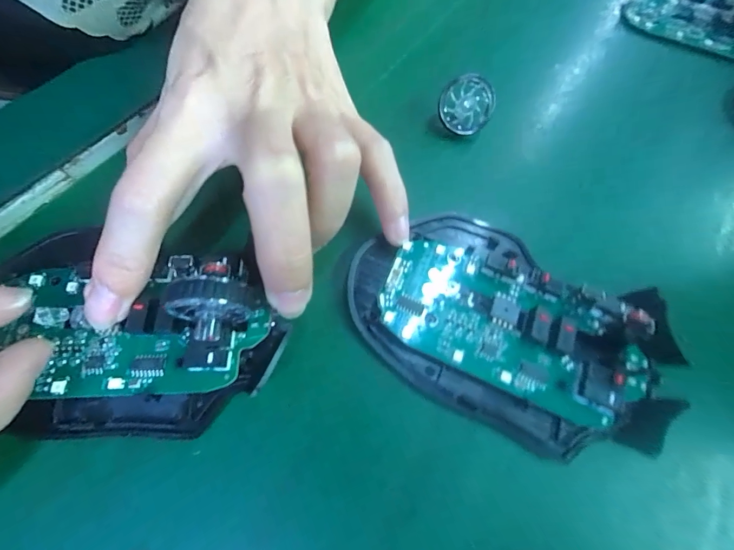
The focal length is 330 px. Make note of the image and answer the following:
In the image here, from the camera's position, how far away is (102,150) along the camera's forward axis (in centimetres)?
15.4

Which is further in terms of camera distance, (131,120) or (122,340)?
(131,120)

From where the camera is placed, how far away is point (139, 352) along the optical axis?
0.111 meters

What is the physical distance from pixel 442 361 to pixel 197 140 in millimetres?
111

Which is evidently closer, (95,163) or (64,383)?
(64,383)

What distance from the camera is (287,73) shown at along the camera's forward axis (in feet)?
0.390

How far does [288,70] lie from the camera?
0.391 feet

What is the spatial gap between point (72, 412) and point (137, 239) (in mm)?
61

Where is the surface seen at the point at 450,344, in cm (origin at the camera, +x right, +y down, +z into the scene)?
(3.0, 2.5, 11.7)

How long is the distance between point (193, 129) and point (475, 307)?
0.376 ft

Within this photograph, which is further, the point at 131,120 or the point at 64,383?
the point at 131,120

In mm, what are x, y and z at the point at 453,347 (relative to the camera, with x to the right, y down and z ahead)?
(31, 25, 116)

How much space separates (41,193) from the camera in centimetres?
14.1

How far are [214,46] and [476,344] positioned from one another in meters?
0.137

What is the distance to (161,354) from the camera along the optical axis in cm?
11.1

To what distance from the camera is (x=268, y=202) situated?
89mm

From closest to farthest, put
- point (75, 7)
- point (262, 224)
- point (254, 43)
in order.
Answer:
point (262, 224)
point (254, 43)
point (75, 7)

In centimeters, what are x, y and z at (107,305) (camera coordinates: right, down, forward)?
(-8.3, 1.0, 10.6)

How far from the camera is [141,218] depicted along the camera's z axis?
10.0 centimetres

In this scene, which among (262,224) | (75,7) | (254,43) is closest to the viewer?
(262,224)

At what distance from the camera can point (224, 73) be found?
0.110 metres

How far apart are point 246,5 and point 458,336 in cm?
14.2
